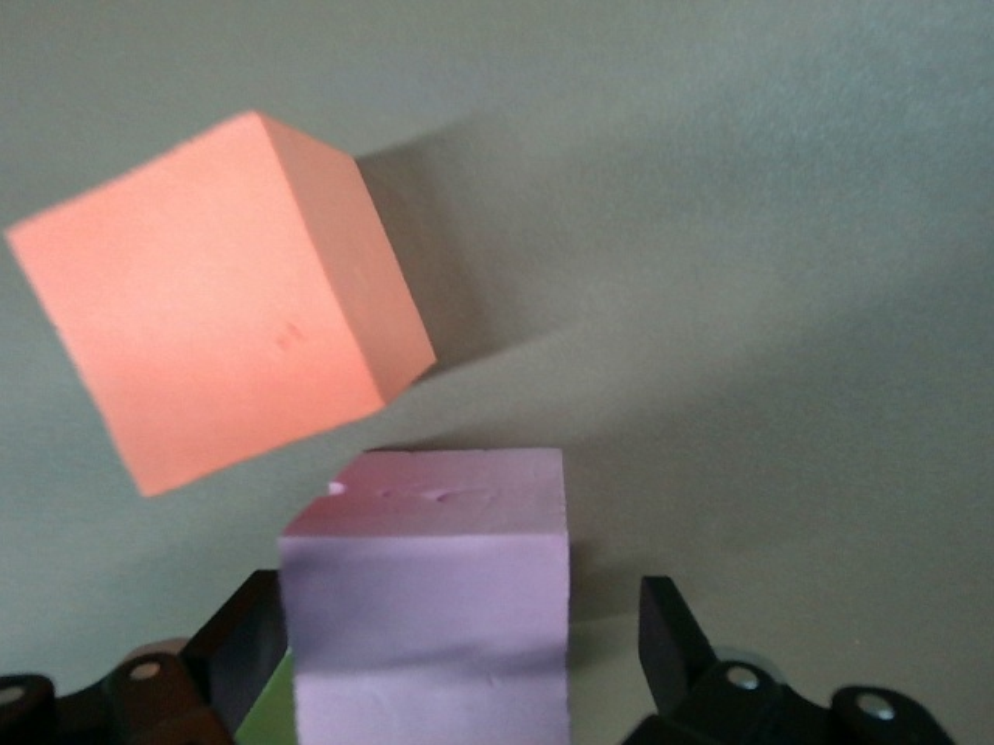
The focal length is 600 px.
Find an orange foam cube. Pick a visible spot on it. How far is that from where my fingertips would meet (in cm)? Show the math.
Where the fingertips would meet: at (464, 606), depth ~ 16.4 cm
Orange foam cube: at (219, 297), depth ~ 11.9 cm
Forward = object depth - fingertip depth = 11.9 - 16.4 = -4.5 cm
Right of the fingertips ~ -4.6 cm
Down from the fingertips ~ -7.8 cm
Total distance = sqrt(forward**2 + right**2 + down**2) = sqrt((-4.5)**2 + (-4.6)**2 + (-7.8)**2) = 10.1 cm
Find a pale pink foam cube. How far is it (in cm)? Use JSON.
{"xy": [427, 613], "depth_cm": 12.6}
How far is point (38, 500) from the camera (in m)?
0.200
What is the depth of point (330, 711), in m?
0.132
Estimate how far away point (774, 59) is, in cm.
15.6
